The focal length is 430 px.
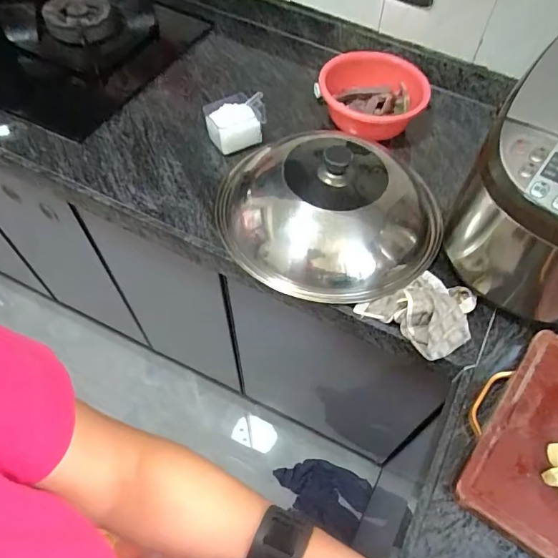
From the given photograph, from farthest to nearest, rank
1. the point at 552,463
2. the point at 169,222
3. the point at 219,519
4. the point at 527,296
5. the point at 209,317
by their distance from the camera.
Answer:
the point at 209,317 → the point at 169,222 → the point at 527,296 → the point at 552,463 → the point at 219,519

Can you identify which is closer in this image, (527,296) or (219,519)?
(219,519)

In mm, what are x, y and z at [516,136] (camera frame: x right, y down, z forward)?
(286, -165, 534)

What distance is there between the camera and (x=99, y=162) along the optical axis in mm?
793

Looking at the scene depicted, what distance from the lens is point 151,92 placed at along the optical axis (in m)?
0.915

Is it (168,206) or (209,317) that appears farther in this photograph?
(209,317)

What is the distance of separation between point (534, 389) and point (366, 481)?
0.785m

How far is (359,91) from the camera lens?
0.891m

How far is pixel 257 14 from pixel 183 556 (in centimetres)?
110.8

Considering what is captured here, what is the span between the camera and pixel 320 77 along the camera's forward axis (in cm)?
86.5

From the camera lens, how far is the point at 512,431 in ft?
1.624

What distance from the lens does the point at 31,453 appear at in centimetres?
22.3

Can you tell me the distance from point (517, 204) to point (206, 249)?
0.431 metres

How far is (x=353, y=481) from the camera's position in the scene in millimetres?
1176

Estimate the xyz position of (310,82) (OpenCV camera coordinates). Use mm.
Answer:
(73, -411, 1014)

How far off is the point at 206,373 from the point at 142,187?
71.1cm

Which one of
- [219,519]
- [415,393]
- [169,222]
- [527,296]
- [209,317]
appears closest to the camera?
[219,519]

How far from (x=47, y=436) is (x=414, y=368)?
46.89 inches

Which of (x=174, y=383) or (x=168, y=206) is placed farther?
(x=174, y=383)

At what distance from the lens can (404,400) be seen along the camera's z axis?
1276mm

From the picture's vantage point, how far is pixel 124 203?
738mm

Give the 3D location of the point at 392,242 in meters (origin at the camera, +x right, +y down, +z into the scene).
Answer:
(0.179, -0.051, 0.680)

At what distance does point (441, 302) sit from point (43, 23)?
914 millimetres
